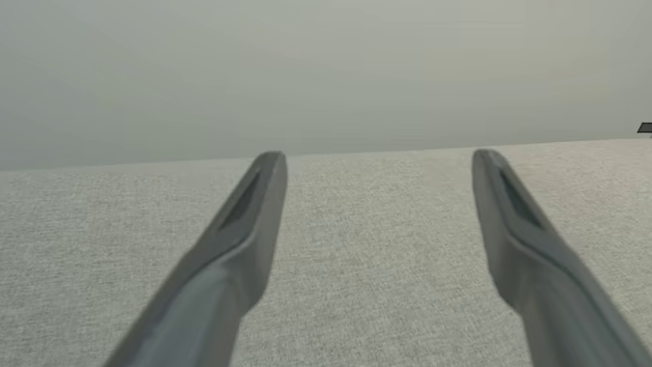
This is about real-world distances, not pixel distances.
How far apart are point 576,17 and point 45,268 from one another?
63.4 cm

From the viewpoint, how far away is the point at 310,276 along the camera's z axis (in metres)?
0.265

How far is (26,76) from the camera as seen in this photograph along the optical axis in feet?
1.654

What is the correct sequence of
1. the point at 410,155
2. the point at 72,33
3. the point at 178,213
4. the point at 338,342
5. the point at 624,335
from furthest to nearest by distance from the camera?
1. the point at 72,33
2. the point at 410,155
3. the point at 178,213
4. the point at 338,342
5. the point at 624,335

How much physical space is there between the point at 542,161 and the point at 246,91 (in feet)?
1.109

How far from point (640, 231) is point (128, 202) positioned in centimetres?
36.4

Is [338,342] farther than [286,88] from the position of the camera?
No

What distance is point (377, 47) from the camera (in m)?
0.556

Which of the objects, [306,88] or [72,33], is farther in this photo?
[306,88]

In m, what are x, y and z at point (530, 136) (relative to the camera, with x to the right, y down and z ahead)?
(0.312, -0.071, 0.692)

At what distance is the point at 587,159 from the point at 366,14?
0.287 meters

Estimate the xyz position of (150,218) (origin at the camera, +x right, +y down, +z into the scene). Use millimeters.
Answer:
(-105, 20, 294)

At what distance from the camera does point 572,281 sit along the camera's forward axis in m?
0.070

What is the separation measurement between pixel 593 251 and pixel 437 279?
12.4 cm

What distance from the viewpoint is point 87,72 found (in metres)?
0.513

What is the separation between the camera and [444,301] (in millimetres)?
259

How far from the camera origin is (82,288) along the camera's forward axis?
9.55 inches

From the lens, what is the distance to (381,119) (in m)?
0.621

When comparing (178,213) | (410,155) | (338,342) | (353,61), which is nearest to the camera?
(338,342)

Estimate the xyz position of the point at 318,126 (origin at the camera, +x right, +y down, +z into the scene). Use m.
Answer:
(-0.009, -0.075, 0.608)

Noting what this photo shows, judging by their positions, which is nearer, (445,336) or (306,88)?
(445,336)

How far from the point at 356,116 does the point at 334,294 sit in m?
0.386

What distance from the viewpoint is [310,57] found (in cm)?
54.8
